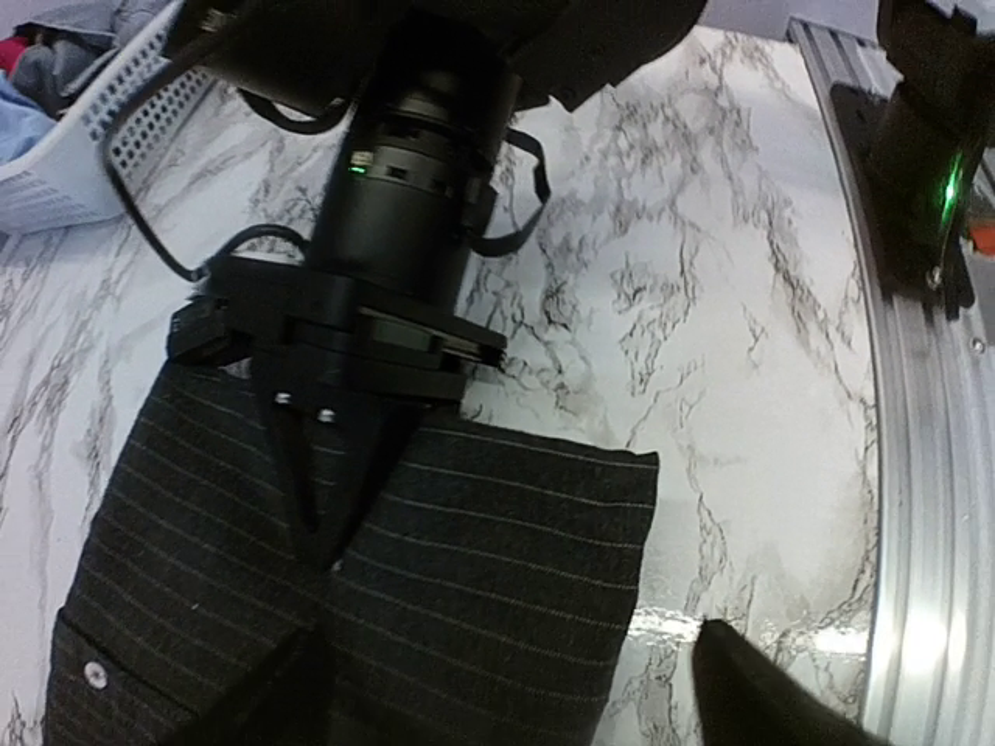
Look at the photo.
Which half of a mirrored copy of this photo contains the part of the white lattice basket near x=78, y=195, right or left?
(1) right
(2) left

(1) right

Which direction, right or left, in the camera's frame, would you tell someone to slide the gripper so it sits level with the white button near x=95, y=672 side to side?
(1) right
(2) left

(2) left

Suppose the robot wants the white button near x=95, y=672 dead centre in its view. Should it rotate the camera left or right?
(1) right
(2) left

(2) left

